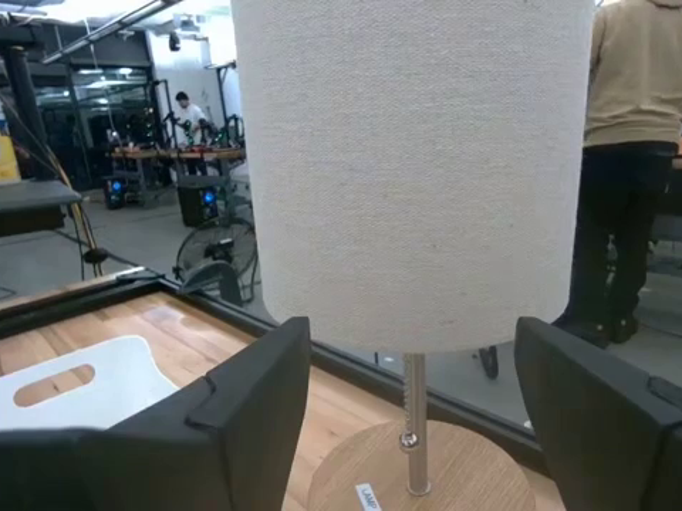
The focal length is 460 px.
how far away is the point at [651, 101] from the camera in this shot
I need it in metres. 1.489 m.
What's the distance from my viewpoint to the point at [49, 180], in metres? 1.145 m.
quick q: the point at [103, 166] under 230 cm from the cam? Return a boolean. False
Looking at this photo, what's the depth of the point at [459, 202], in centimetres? 17.8 cm.
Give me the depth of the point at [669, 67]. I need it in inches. 57.7 in.
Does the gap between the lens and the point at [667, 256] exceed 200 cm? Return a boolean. True
